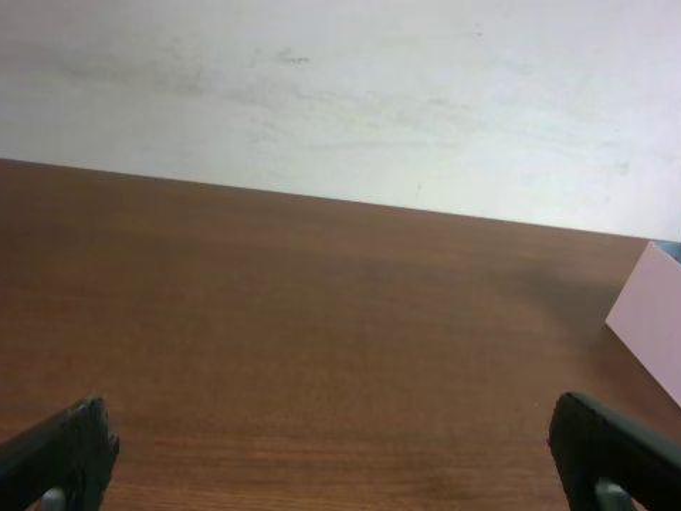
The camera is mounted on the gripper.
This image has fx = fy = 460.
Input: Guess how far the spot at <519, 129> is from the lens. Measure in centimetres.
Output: Around 58.8 centimetres
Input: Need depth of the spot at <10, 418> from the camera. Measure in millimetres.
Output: Around 272 millimetres
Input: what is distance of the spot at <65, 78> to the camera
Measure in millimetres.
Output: Around 552 millimetres
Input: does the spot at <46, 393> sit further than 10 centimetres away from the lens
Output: Yes
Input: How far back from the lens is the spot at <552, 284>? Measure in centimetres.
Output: Around 50.6 centimetres
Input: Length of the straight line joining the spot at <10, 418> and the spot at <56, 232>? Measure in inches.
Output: Around 9.4 inches
